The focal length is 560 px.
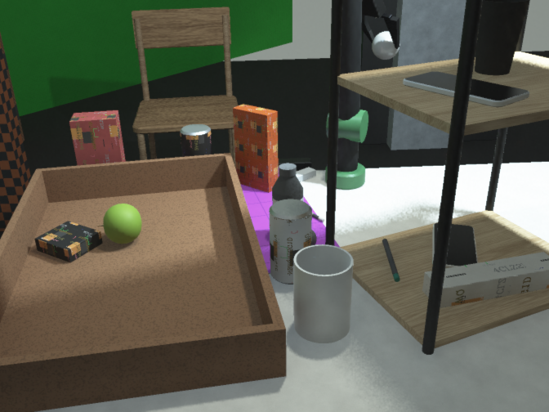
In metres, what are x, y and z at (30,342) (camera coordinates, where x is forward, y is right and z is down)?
(0.772, -0.336, 0.189)

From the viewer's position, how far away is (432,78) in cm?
77.0

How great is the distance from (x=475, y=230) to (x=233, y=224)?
44.2 centimetres

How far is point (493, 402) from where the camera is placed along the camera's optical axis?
67.0 cm

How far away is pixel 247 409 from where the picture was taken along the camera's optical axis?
0.67 m

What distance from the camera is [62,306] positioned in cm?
84.7

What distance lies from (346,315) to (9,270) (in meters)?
0.53

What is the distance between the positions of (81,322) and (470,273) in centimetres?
57.2

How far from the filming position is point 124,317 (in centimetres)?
82.0

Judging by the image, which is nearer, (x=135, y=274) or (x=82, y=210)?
(x=135, y=274)

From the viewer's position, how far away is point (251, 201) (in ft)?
3.82

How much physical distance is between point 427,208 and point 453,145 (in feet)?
1.72

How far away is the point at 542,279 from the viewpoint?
84.1 cm

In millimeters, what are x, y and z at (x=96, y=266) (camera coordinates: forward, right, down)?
(946, -300, 101)

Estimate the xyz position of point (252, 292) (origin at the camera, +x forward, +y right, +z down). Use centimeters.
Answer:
(87.1, -3.5, 13.3)

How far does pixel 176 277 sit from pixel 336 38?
446 mm

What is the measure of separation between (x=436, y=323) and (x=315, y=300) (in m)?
0.16

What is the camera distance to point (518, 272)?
83.0 centimetres

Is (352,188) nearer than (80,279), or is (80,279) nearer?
(80,279)

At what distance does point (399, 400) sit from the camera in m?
0.67
